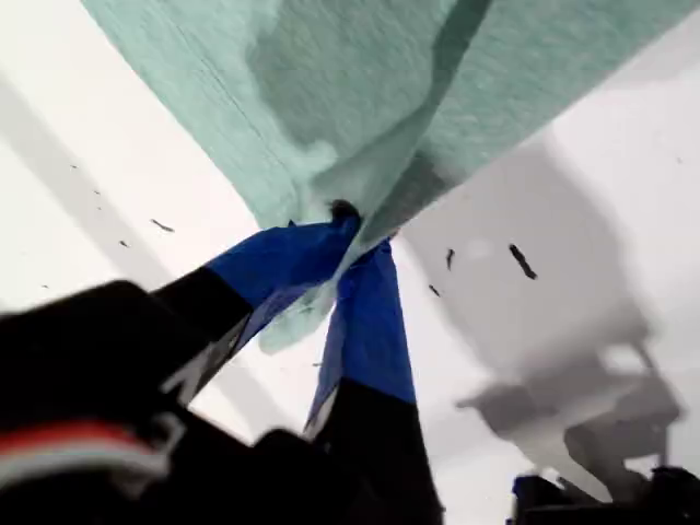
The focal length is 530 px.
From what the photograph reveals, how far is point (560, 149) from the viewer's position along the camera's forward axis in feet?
0.531

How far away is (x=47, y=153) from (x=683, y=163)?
0.805ft

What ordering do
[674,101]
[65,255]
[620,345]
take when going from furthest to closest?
[65,255]
[620,345]
[674,101]

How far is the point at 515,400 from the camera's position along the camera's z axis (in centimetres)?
23.8

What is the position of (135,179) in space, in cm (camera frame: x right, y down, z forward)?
(-9.1, -3.6, 23.3)

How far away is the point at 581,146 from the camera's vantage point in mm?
159

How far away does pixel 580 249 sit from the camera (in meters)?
0.181

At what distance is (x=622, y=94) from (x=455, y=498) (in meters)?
0.233

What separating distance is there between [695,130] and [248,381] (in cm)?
23.7

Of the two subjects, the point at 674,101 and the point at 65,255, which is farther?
the point at 65,255

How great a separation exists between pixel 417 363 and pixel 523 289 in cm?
6.6

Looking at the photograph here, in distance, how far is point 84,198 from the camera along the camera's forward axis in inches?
9.93

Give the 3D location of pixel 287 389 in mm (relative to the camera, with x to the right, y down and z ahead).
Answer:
(-32, 70, 293)

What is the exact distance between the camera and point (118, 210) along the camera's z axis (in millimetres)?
250

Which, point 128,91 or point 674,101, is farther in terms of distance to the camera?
point 128,91

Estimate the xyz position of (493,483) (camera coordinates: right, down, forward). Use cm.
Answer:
(7.6, 11.5, 28.0)

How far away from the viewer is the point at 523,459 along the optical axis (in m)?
0.261

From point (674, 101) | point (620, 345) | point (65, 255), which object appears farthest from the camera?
point (65, 255)

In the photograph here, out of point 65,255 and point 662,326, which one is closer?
point 662,326

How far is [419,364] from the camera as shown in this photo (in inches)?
9.60

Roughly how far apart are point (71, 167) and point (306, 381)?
0.152m

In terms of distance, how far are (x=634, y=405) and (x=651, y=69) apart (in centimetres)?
13.5

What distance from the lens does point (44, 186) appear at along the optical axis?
256 millimetres
